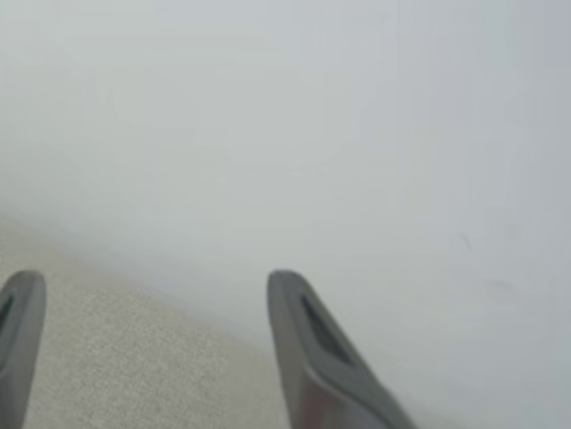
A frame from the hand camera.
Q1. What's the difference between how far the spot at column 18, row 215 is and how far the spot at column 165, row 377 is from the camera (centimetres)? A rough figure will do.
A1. 24

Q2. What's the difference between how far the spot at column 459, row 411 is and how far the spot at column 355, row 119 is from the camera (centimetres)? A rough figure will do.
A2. 9

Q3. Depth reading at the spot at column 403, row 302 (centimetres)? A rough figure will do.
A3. 58

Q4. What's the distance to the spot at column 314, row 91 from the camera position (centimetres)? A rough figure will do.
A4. 52

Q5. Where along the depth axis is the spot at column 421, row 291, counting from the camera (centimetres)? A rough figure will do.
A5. 57

